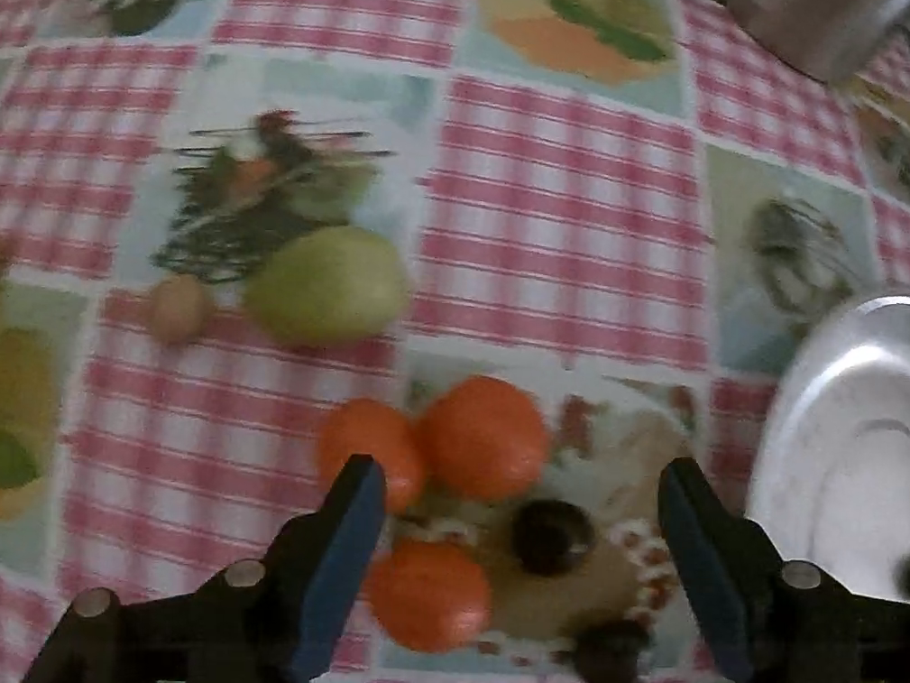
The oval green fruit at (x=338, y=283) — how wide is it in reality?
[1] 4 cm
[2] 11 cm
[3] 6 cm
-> [1] 4 cm
